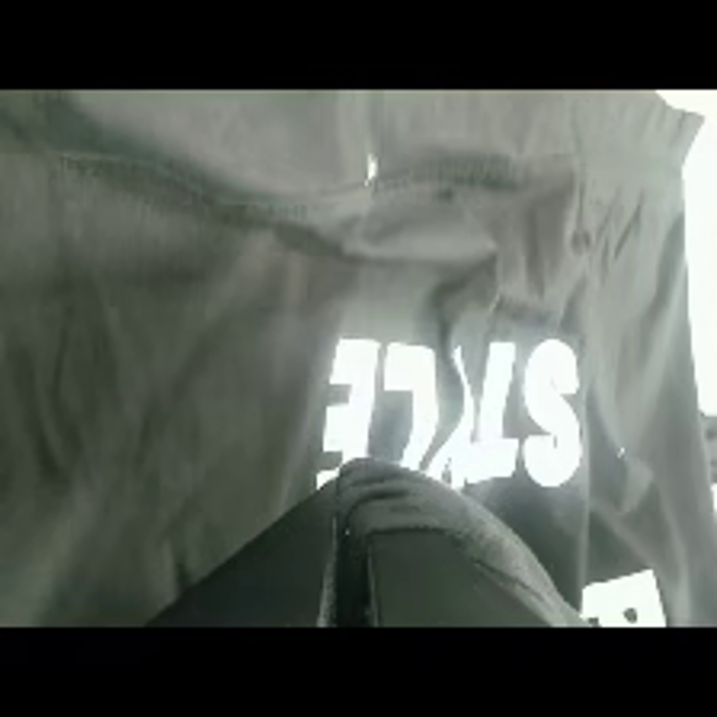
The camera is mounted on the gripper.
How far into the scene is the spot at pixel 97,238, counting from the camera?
26.0 cm.
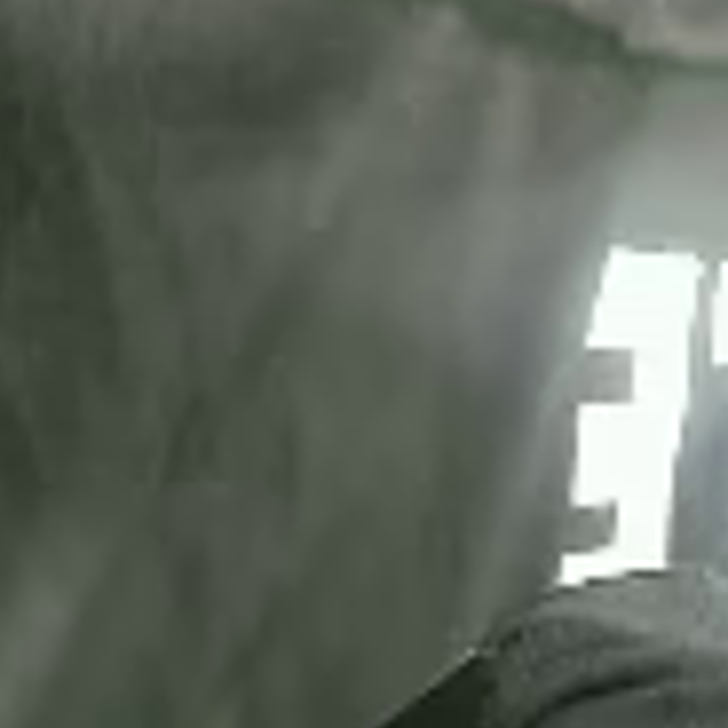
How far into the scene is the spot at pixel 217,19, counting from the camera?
30.0 cm.
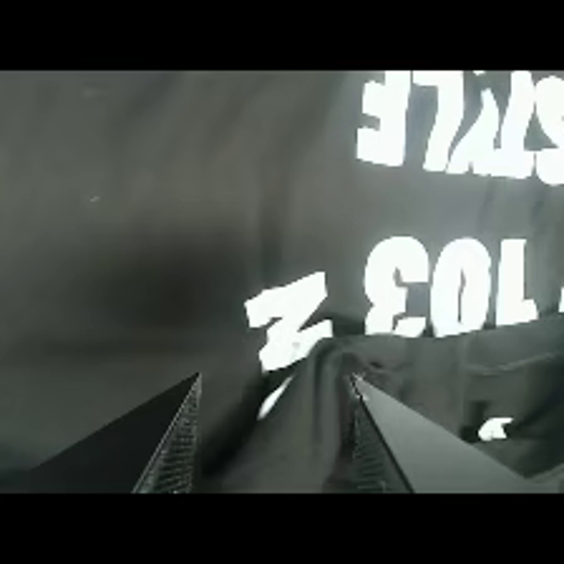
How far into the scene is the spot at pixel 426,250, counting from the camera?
40.7 cm.
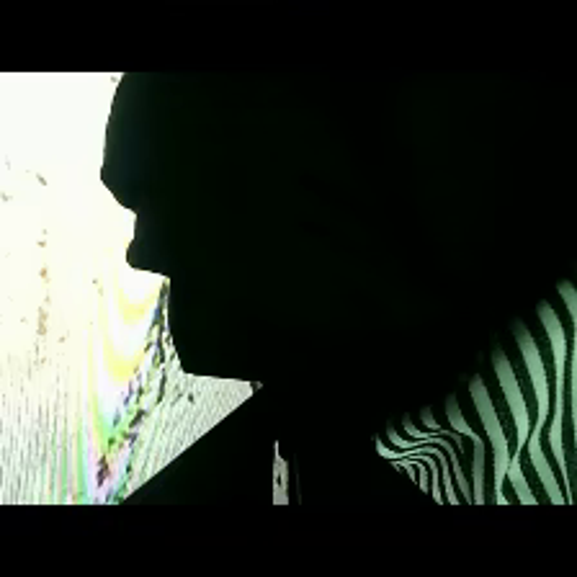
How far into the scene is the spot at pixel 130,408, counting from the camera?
22.8 cm.
